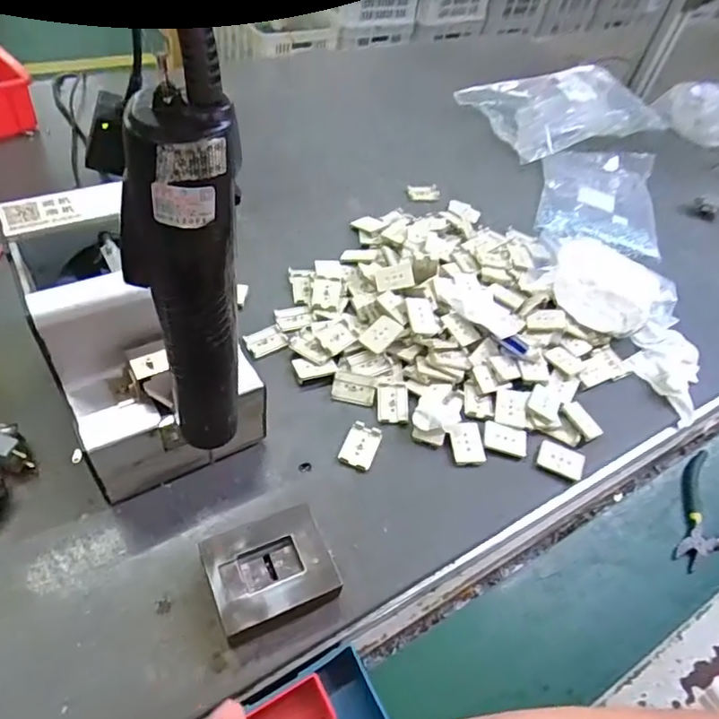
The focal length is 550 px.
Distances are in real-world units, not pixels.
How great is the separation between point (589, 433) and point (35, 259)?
0.467 m

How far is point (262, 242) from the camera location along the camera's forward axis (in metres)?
0.616

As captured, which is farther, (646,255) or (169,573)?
(646,255)

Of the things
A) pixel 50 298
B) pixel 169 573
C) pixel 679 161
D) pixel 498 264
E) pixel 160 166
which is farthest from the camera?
pixel 679 161

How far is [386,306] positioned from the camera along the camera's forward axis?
20.92 inches

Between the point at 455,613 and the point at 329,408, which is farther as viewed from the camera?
the point at 329,408

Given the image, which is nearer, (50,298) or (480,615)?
(50,298)

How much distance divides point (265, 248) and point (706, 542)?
1.682ft

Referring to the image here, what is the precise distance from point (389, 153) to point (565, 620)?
1.923 ft

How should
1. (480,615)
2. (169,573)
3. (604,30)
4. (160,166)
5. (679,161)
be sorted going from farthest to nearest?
1. (604,30)
2. (679,161)
3. (480,615)
4. (169,573)
5. (160,166)

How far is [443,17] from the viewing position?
2051 millimetres

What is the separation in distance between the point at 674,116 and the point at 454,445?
76.8cm

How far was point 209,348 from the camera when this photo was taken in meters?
0.259

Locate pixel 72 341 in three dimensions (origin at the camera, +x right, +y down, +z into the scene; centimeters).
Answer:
(-19.8, -1.3, 38.1)

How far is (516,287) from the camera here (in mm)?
579

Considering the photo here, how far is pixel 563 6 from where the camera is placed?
7.091 ft

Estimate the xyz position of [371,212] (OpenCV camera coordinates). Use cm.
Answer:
(1.5, -17.9, 67.2)

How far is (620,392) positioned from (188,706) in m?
0.454

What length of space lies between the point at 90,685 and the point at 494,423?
1.157 ft

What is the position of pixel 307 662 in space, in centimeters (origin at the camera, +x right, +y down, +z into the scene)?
(-3.5, 20.2, 37.0)

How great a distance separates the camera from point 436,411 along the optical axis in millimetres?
472

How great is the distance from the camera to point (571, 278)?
582mm

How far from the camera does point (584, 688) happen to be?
1.343 feet
